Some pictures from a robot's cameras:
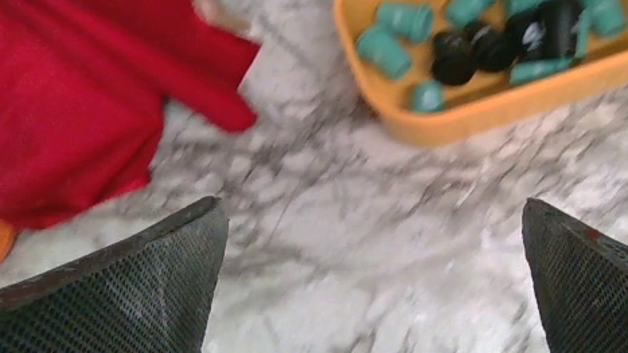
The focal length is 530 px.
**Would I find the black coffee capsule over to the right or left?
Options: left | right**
right

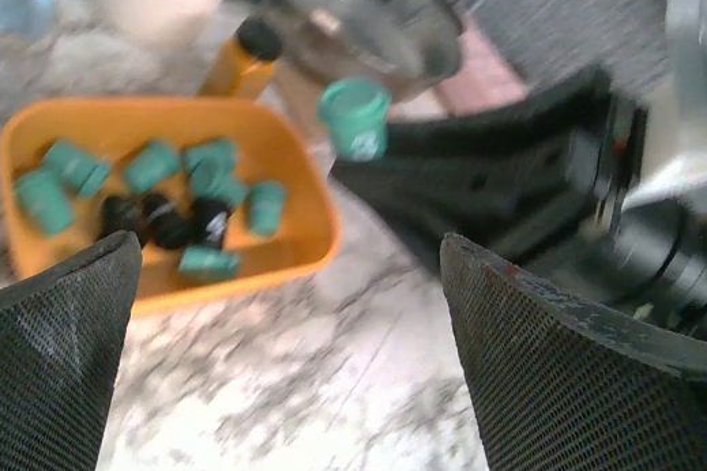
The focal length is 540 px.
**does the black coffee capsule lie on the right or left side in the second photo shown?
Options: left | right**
left

